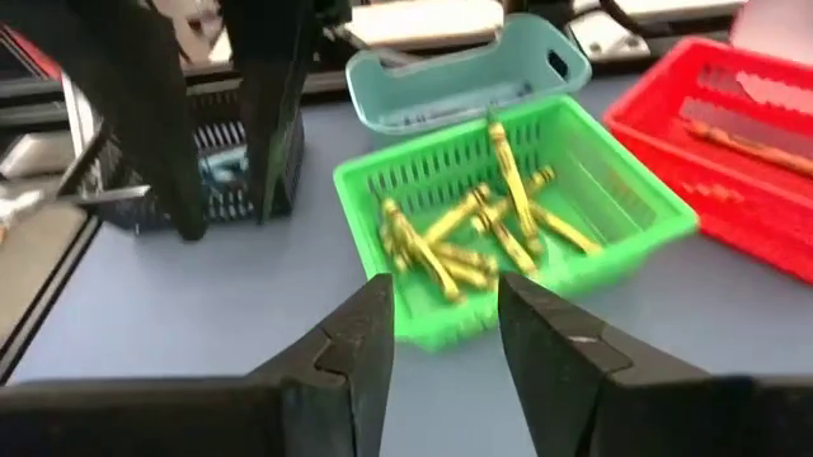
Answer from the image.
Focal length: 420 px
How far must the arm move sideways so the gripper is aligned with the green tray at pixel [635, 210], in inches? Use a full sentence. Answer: Relative to the jaws, the side-to-side position of the green tray at pixel [635, 210] is 4.3 inches to the right.
